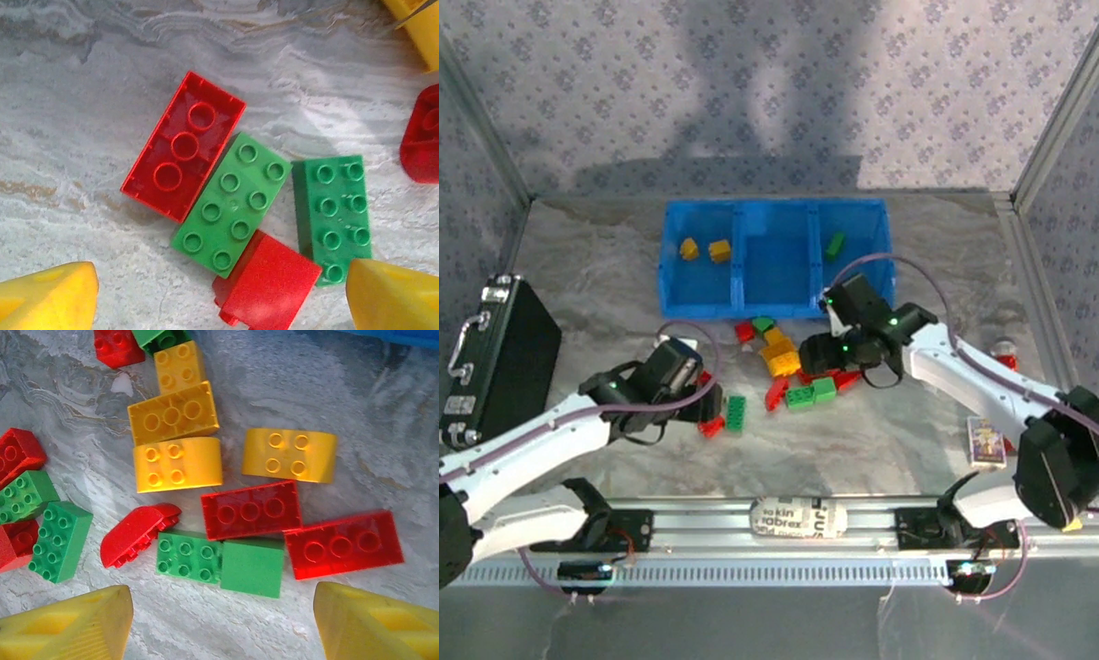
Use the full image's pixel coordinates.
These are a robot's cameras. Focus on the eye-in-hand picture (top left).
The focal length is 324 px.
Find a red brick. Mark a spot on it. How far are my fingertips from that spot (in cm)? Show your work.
Where the fingertips would meet: pixel (220, 278), depth ≈ 9.3 cm
Red brick: pixel (266, 285), depth ≈ 14.1 cm
Forward = object depth - fingertip depth = 14.1 - 9.3 = 4.8 cm
Right of the fingertips ≈ 2.1 cm
Down from the fingertips ≈ 2.1 cm
Straight-line distance = sqrt(forward^2 + right^2 + down^2) = sqrt(4.8^2 + 2.1^2 + 2.1^2) = 5.6 cm
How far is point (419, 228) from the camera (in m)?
0.188
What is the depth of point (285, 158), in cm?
17.8
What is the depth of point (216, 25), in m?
0.176
